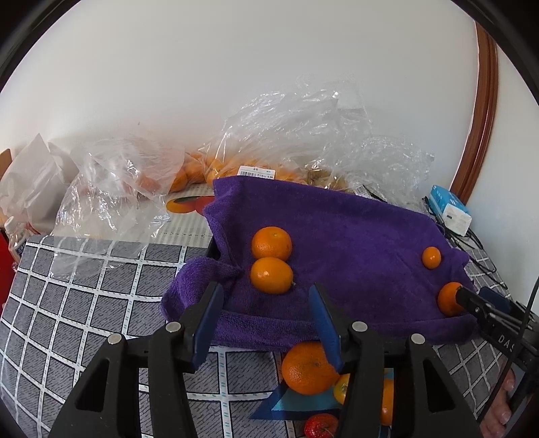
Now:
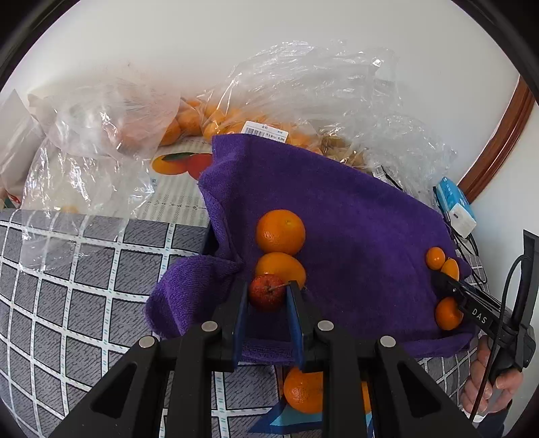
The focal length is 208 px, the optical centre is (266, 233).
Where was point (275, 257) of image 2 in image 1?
[266, 261]
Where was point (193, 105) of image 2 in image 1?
[196, 157]
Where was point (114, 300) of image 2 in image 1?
[134, 302]
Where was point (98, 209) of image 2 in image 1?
[123, 235]
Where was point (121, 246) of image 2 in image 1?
[143, 262]
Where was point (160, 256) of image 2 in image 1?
[175, 268]
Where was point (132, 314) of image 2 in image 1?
[150, 311]
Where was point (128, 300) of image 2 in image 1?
[147, 301]
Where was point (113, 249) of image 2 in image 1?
[136, 265]
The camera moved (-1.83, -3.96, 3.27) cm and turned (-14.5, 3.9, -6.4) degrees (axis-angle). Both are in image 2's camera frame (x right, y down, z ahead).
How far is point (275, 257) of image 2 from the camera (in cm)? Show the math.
Match in image 1: (266, 261)
Lens distortion: small
Without the rotation = (266, 261) rotated by (14.5, -3.9, 6.4) degrees = (252, 207)
Parallax in y = 207 - 257 = -50 px
Pixels from centre = 207 - 233 = -26 px
Depth = (focal length * move down - pixels from centre * move ahead) / parallax = (208 * (-3.96) - (-26) * 3.27) / (-50) = (-823.68 - (-85.02)) / (-50) = -738.66 / (-50) = 14.8 cm
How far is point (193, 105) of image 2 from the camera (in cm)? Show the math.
Match in image 1: (196, 157)
Lens distortion: too large to triangulate
Depth by eye ≈ 23.5 cm
